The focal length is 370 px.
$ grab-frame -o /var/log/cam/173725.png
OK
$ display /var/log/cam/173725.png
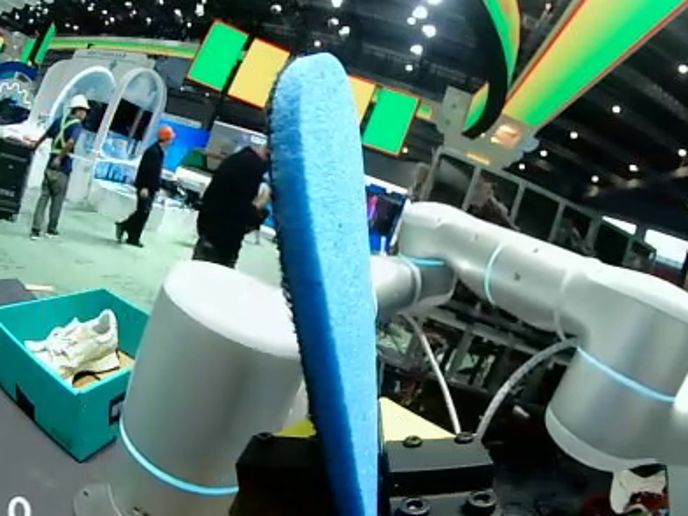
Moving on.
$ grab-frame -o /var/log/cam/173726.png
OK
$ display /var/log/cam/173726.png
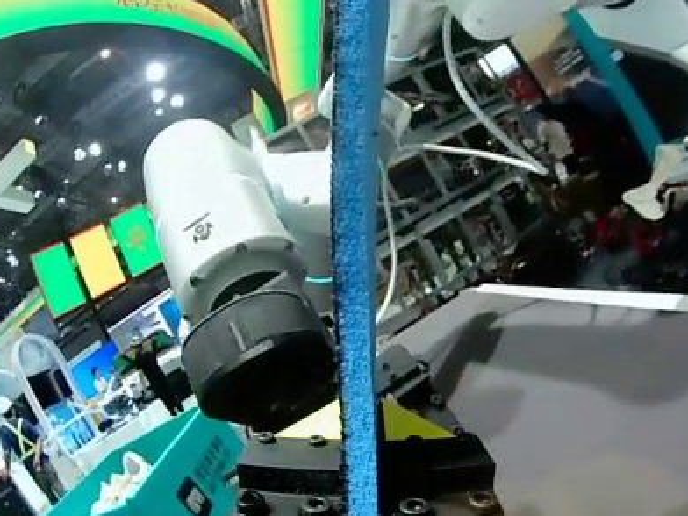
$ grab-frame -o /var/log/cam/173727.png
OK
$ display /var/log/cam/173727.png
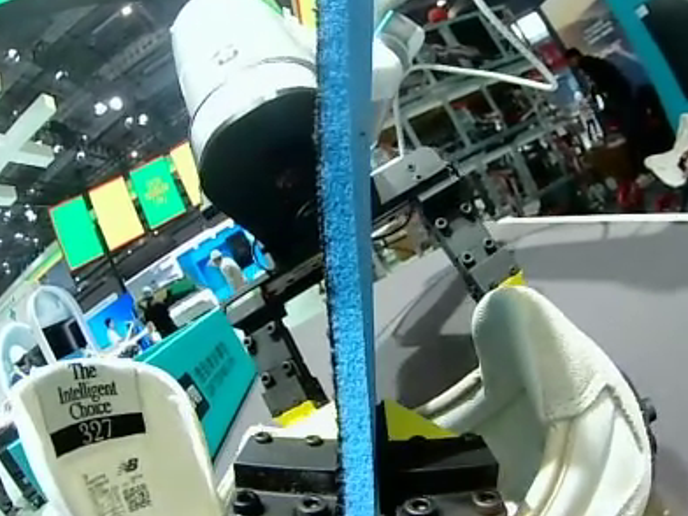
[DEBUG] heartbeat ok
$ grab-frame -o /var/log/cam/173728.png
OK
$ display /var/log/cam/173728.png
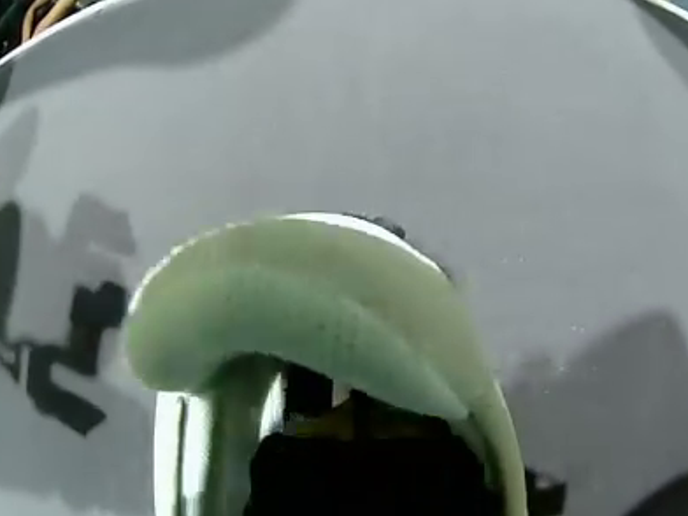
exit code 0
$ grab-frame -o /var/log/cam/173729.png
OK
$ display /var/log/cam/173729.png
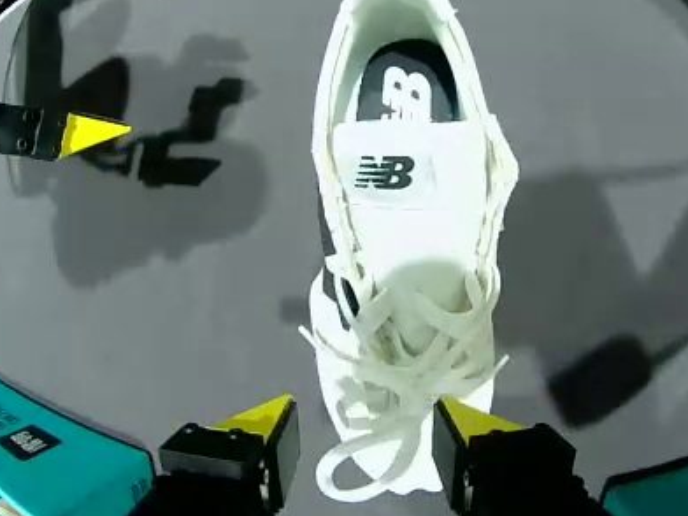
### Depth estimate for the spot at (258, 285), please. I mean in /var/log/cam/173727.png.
About 0.6 ft

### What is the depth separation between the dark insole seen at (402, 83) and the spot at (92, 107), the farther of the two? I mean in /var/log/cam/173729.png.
About 0.3 ft

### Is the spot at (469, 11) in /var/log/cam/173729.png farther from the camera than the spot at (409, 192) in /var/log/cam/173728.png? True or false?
True

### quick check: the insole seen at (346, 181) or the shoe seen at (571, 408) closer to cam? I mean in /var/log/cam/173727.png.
The insole

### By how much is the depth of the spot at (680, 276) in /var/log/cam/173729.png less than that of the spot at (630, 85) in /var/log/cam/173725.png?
11.3 ft

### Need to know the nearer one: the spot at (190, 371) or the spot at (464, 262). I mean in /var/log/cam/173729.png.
The spot at (464, 262)

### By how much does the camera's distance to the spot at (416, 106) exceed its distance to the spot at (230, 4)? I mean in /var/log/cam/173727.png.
About 6.1 ft

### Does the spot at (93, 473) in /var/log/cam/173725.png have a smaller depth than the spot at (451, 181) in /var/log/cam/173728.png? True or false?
False

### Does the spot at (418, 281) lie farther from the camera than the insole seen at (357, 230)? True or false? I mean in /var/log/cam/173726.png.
True

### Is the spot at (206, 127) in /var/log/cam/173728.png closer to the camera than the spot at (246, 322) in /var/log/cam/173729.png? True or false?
True

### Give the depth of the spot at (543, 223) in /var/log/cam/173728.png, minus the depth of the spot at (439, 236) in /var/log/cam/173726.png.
-7.5 ft

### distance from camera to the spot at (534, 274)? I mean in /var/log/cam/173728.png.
About 0.5 ft

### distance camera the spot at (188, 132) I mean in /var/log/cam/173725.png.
About 19.6 ft

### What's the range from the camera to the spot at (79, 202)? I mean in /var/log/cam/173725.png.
About 13.8 ft

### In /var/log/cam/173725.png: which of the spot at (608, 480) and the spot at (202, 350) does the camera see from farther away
The spot at (608, 480)

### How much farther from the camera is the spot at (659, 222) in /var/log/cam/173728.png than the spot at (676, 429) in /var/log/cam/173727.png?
0.1 ft

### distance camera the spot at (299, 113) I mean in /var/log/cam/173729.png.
About 0.8 ft

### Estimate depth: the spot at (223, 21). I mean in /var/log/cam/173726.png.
About 13.1 ft

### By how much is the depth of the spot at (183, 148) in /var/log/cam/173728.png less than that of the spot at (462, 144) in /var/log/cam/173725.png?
18.7 ft

